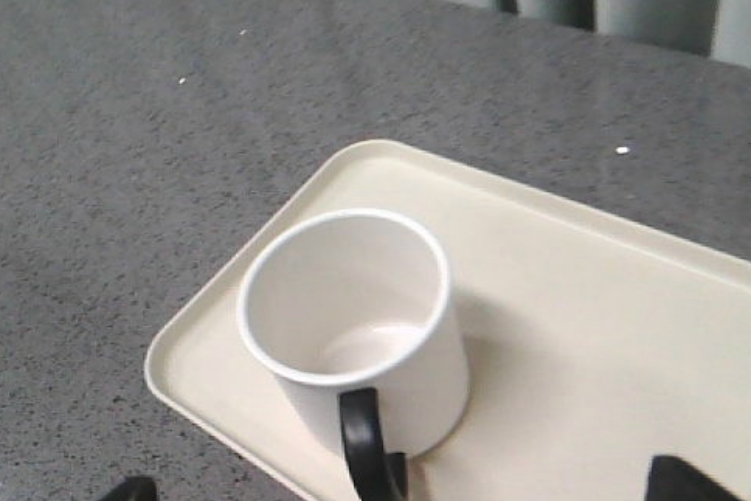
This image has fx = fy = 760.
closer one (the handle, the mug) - The handle.
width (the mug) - 8 cm.
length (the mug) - 12 cm.
